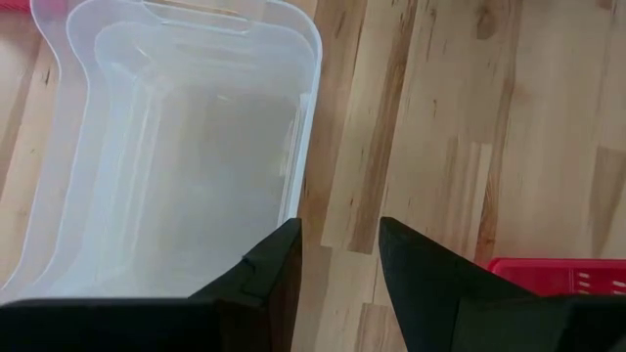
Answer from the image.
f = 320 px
Between the point at (83, 202) and the point at (235, 88), how far is it? Answer in centimetres. Round it. -> about 16 cm
Camera distance of the point at (375, 221)? Answer in centimetres. Round it. -> about 27 cm
Please tell me the depth of the point at (510, 168) as seen from the camera. Answer in centimetres. Round it. -> about 28 cm
